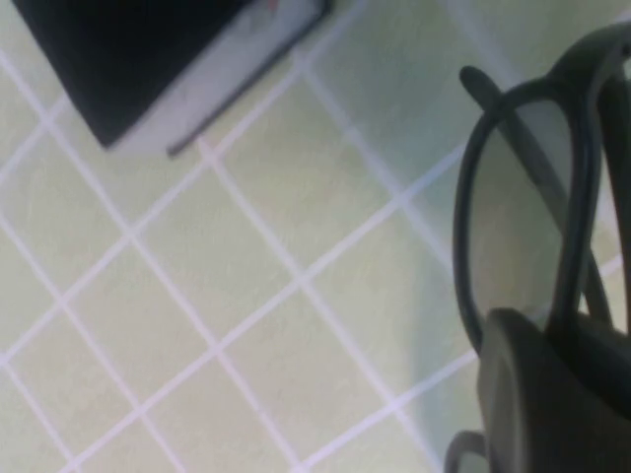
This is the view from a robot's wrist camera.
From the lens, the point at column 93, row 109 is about 16 centimetres away.
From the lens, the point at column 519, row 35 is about 16 centimetres away.
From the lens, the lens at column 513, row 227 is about 17 centimetres away.
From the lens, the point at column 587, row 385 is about 8 centimetres away.
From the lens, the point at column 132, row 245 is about 21 centimetres away.
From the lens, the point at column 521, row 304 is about 17 centimetres away.
